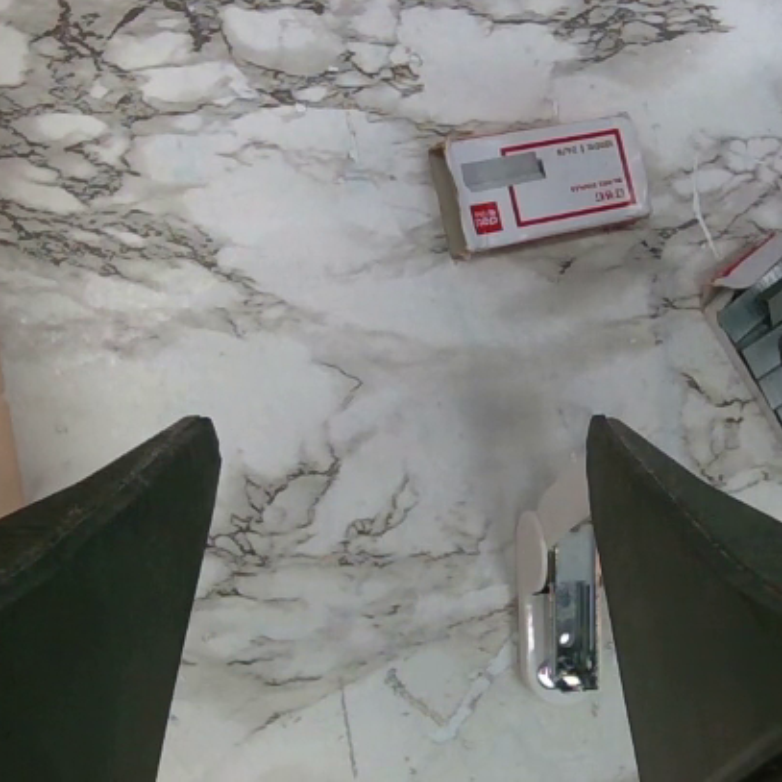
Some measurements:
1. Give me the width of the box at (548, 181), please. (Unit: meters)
approx. 0.037 m
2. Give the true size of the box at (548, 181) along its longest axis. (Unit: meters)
approx. 0.070 m
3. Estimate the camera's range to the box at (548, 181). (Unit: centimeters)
approx. 27.8 cm
